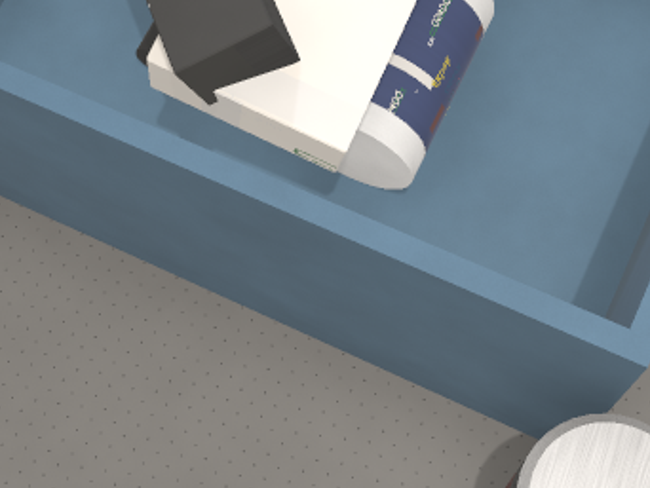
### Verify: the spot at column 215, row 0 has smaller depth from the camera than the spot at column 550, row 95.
yes

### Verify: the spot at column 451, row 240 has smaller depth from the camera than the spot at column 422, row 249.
no

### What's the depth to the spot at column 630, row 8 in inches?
about 24.1 in

